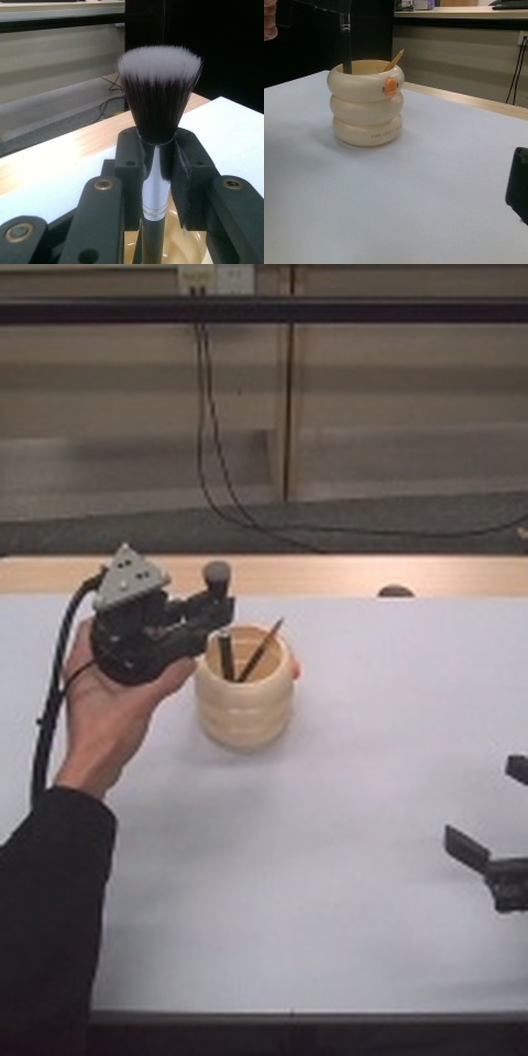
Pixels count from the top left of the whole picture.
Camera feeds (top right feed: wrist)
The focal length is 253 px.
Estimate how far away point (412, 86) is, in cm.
62.1
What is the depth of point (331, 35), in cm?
116.5
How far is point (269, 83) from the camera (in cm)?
100.8
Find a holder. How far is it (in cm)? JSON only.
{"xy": [366, 104], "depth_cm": 31.3}
